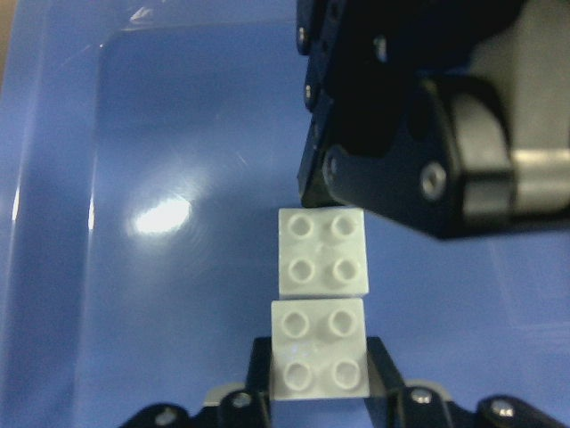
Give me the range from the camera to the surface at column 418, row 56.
7.1 centimeters

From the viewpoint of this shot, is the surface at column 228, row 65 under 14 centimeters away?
Nope

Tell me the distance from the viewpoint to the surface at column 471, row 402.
15.5 centimeters

